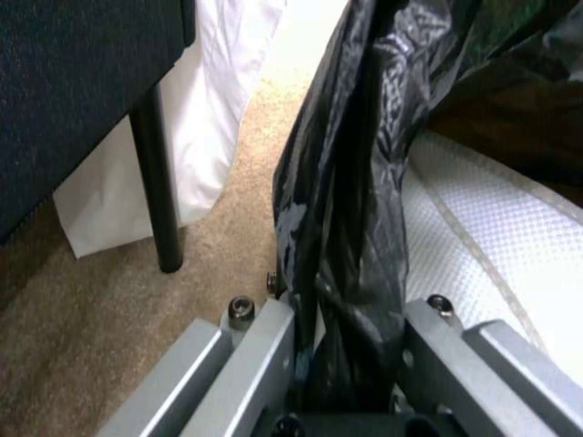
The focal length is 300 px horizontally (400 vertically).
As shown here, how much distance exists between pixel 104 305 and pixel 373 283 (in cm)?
31.2

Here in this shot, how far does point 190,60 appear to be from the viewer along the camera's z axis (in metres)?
0.23

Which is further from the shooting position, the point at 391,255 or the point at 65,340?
the point at 65,340

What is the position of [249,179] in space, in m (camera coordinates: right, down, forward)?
(-0.060, -0.042, 0.418)

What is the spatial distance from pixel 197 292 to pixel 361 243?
280 millimetres

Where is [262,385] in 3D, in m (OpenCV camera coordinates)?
(-0.007, 0.030, 0.070)

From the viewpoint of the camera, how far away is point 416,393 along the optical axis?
0.08 meters

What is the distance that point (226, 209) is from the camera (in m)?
0.39

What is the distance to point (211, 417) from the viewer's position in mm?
61

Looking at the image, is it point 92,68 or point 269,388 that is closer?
point 269,388

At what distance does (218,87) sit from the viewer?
230 millimetres

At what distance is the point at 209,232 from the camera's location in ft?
1.20

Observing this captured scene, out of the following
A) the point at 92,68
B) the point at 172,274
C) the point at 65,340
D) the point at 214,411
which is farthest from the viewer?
the point at 172,274

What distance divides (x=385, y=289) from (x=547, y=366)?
0.124 feet

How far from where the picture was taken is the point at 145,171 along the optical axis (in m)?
0.25

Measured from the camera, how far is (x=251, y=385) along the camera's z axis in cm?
6.7

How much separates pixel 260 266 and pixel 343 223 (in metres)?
0.28

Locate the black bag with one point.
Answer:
[345,182]
